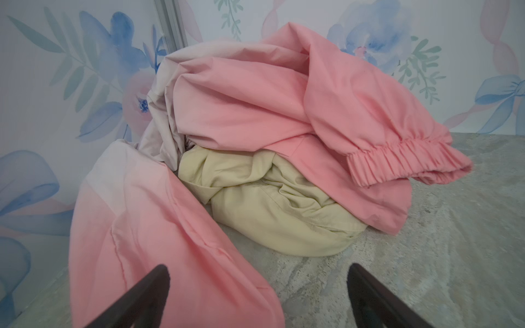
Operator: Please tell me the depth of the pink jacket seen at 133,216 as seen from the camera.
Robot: 18.1 centimetres
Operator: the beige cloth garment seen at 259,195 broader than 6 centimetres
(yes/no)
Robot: yes
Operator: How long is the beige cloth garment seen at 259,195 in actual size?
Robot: 22.1 centimetres
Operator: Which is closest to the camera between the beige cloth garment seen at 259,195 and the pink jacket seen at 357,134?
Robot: the pink jacket
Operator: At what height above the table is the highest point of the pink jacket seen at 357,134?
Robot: 17.9 centimetres
